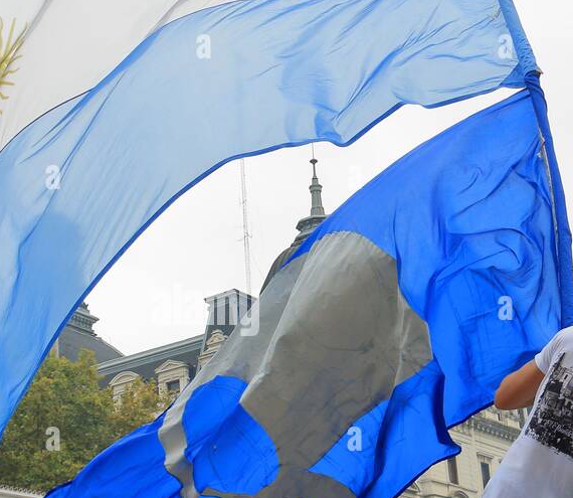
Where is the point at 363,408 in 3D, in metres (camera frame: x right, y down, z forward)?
(0.39, 0.82, 6.07)

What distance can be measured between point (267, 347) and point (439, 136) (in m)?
1.47

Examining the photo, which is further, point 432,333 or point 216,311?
point 216,311

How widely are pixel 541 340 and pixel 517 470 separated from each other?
1451 mm

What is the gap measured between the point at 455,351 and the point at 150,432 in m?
1.74

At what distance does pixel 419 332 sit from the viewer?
19.9ft

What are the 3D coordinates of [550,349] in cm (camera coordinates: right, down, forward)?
(102, 39, 470)

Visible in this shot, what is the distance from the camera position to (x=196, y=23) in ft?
22.1

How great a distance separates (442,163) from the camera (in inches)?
252

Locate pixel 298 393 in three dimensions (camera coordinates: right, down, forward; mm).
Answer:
(60, 745, 6117)

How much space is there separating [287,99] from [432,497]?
193ft

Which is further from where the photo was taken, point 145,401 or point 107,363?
point 107,363

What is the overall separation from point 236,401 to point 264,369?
0.77 ft

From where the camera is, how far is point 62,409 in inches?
2006

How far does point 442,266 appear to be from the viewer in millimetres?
6167

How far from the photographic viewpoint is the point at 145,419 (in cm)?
5100

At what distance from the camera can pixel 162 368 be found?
2646 inches

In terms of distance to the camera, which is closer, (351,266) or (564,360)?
(564,360)

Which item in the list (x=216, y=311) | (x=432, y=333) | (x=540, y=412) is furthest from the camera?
(x=216, y=311)

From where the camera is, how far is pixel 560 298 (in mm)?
5979

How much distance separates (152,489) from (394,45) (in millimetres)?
2725

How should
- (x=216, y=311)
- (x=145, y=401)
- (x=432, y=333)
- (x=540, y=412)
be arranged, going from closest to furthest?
(x=540, y=412) < (x=432, y=333) < (x=145, y=401) < (x=216, y=311)

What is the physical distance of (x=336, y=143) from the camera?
627cm
